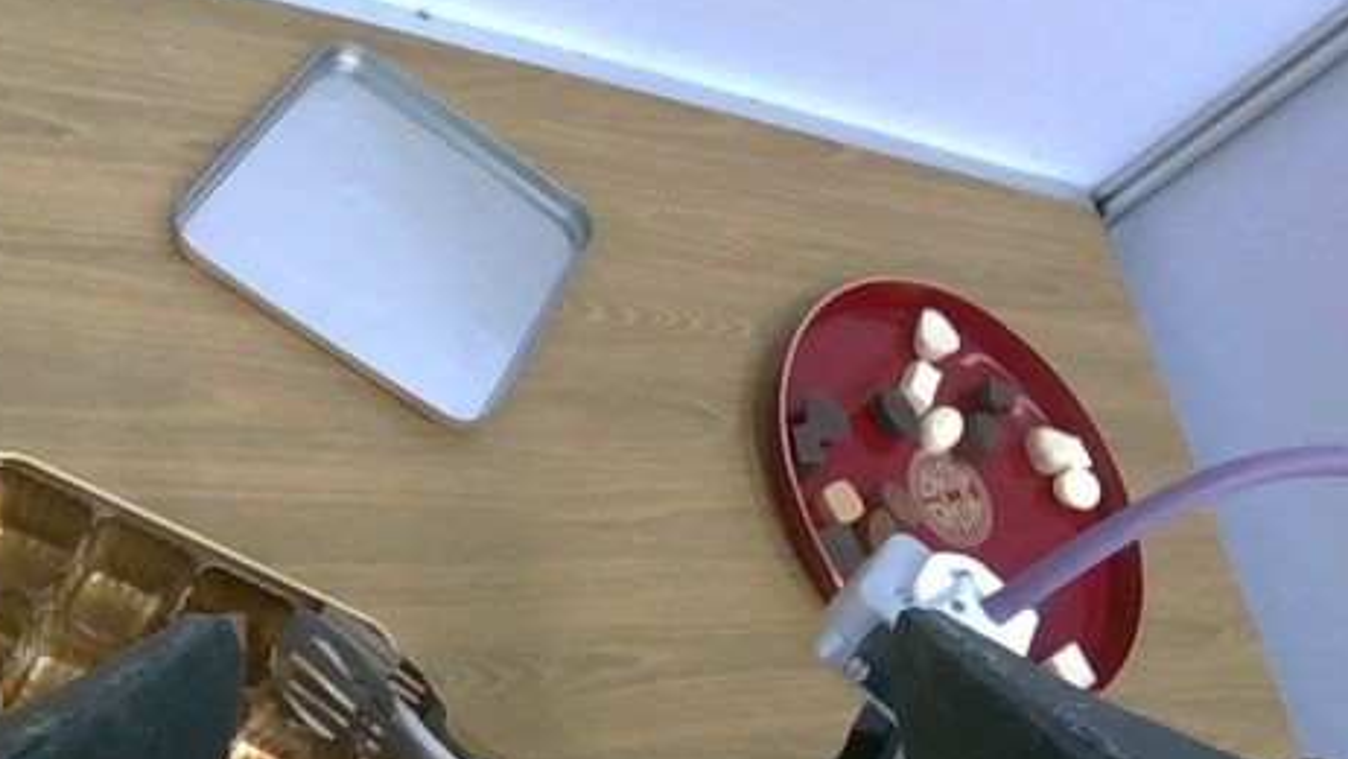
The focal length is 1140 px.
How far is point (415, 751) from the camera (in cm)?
39.5
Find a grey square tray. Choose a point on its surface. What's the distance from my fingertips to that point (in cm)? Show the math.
Where the fingertips would meet: at (558, 638), depth ≈ 14.9 cm
Grey square tray: at (366, 208), depth ≈ 61.6 cm
Ahead = object depth - fingertip depth = 61.6 - 14.9 = 46.7 cm
Right of the fingertips ≈ -11.0 cm
Down from the fingertips ≈ -17.6 cm
Straight-line distance = √(ahead² + right² + down²) = √(46.7² + (-11.0)² + (-17.6)²) = 51.1 cm
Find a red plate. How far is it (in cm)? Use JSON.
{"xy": [993, 509], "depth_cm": 74.6}
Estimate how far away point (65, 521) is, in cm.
44.1
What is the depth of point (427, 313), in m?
0.605
